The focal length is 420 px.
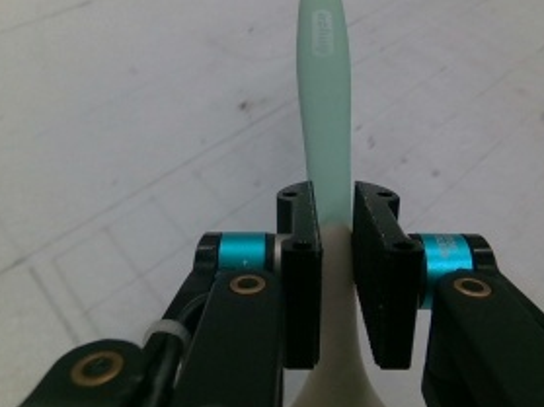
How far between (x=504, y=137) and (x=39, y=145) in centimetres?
19.9

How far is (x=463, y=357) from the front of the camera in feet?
0.20

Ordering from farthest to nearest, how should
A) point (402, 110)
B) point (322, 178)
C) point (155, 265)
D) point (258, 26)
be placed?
point (258, 26) → point (402, 110) → point (155, 265) → point (322, 178)

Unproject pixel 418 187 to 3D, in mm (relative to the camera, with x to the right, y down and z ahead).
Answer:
(60, -6, 169)

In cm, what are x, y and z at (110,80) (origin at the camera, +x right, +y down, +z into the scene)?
(-7.3, -5.6, 19.3)

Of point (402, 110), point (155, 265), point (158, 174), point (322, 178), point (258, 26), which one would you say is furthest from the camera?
point (258, 26)

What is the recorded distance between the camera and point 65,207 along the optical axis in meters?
0.15

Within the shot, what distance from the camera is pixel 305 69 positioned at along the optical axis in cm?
12.4

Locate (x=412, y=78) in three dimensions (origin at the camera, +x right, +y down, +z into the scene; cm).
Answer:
(7.0, -6.2, 20.7)

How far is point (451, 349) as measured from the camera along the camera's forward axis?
0.07 meters

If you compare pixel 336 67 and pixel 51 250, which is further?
pixel 51 250

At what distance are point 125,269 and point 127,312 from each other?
15mm

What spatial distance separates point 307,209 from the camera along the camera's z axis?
9.1 centimetres

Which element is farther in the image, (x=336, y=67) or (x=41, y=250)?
(x=41, y=250)

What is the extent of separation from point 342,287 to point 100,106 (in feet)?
0.46

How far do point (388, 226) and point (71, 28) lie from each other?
0.20m

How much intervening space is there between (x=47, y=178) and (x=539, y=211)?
19.3 centimetres

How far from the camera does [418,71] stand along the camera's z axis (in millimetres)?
211

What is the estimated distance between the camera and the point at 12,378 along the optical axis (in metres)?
0.12

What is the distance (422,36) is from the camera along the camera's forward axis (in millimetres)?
228

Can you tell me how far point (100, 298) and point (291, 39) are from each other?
0.16 metres

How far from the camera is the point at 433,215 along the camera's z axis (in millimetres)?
162

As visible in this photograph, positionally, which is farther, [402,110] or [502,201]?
[402,110]
